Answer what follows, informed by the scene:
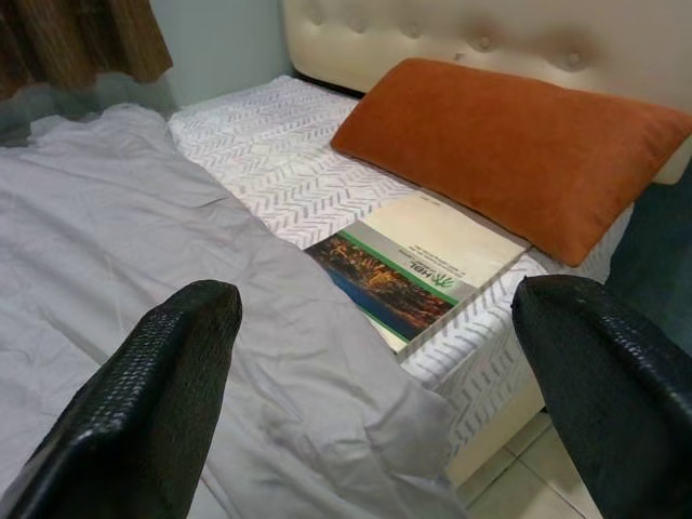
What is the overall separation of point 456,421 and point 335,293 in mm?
214

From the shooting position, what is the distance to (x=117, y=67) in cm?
93.1

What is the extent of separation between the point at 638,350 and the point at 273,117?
39.38 inches

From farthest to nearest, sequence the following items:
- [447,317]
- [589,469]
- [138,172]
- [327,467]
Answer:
[138,172]
[447,317]
[327,467]
[589,469]

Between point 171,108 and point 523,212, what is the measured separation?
900 mm

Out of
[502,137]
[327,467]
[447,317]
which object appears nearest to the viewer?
[327,467]

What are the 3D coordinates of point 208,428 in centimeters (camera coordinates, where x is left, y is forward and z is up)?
(2.7, 8.4, -3.3)

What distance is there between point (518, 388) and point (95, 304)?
55.9 centimetres

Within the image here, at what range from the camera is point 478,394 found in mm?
518

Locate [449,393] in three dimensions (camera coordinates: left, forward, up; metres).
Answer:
(-0.111, 0.471, -0.147)

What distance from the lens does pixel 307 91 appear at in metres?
1.111

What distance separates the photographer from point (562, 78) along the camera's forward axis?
66.4 cm

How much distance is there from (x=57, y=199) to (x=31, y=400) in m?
0.413

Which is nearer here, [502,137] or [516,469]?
[502,137]

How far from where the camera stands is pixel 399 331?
0.460 meters

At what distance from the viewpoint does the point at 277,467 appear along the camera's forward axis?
335mm

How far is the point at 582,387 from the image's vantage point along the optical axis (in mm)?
75

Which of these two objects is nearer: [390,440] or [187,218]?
[390,440]

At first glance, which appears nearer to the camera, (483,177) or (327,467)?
(327,467)

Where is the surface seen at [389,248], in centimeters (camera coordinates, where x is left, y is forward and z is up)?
(-5.6, 57.6, 1.2)

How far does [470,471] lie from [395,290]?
36.4 centimetres

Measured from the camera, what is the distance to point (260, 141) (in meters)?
0.891

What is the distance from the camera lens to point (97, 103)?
3.165 ft
